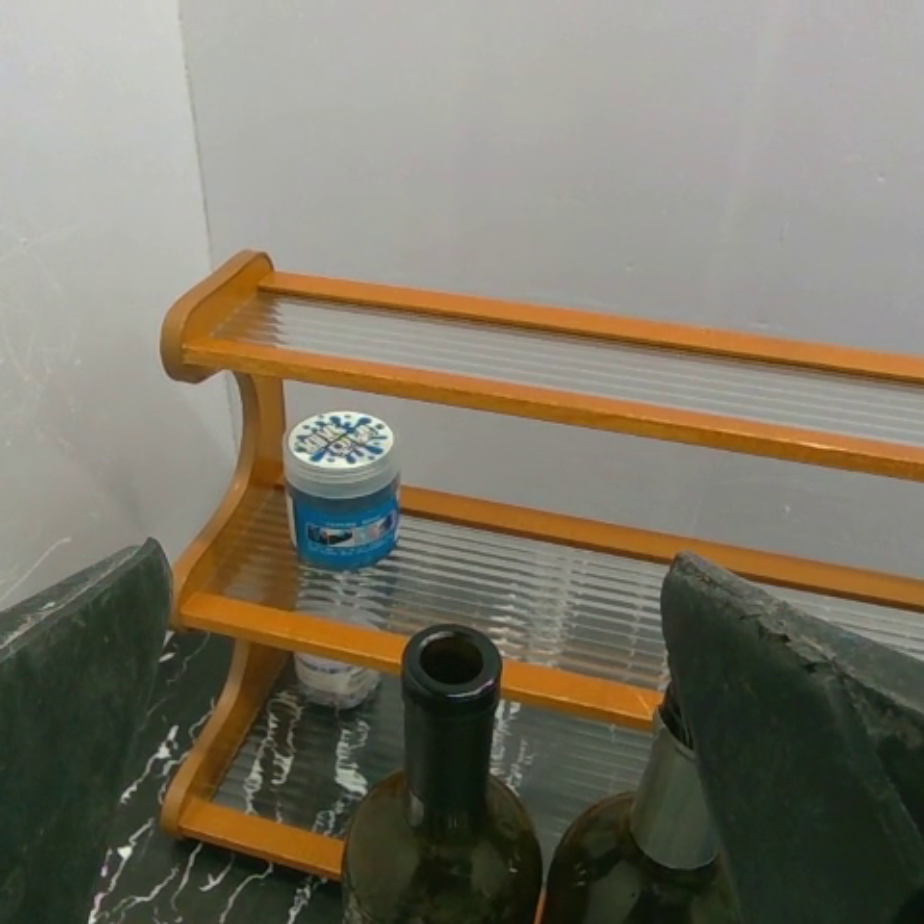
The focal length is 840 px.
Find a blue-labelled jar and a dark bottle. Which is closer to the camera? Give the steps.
Blue-labelled jar: at (337, 447), depth ~ 45.1 cm
Dark bottle: at (445, 865), depth ~ 27.3 cm
Compare the depths: 27.3 < 45.1
Answer: dark bottle
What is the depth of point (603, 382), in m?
0.39
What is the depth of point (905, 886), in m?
0.07
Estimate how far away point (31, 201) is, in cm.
46.5
